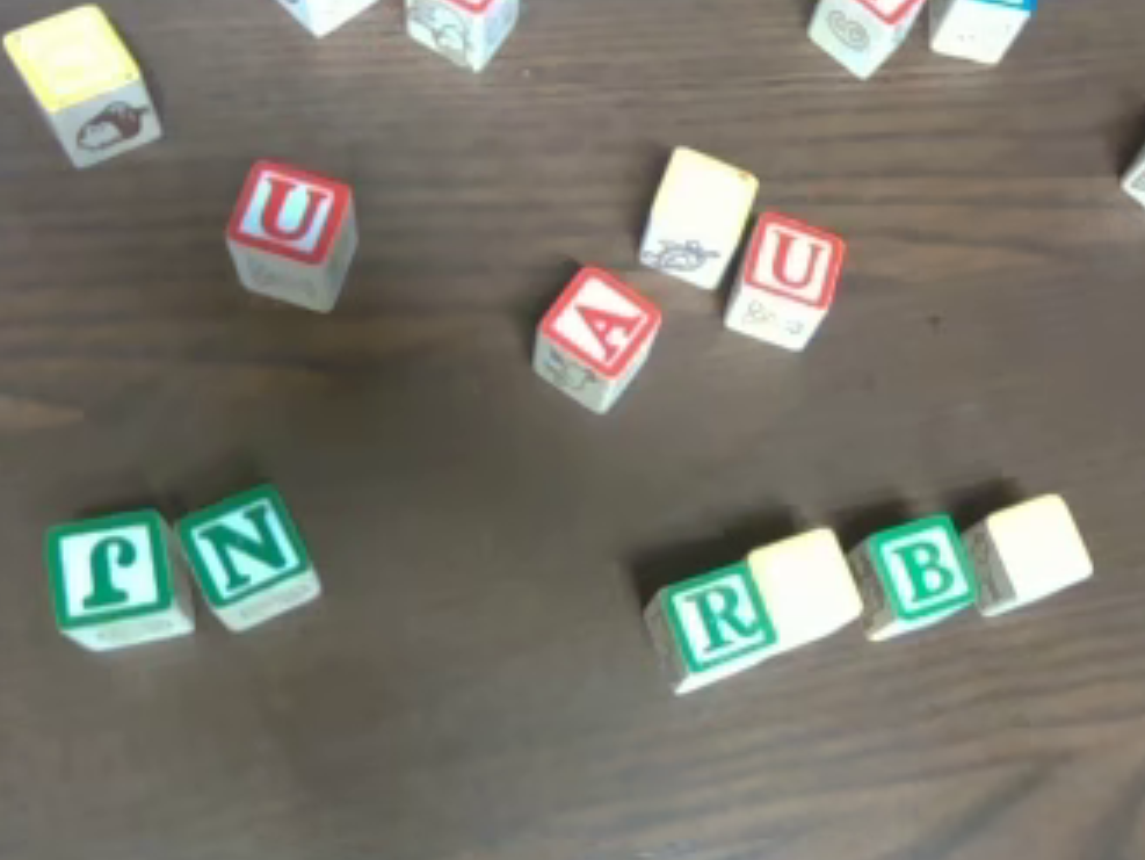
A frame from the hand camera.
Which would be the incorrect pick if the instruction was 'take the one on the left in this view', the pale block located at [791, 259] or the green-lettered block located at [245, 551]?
the pale block
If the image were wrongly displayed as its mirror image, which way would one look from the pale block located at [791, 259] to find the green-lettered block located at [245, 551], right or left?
right
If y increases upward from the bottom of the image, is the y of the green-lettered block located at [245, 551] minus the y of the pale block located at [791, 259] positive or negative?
negative
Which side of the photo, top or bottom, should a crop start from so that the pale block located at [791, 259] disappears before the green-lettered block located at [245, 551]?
top
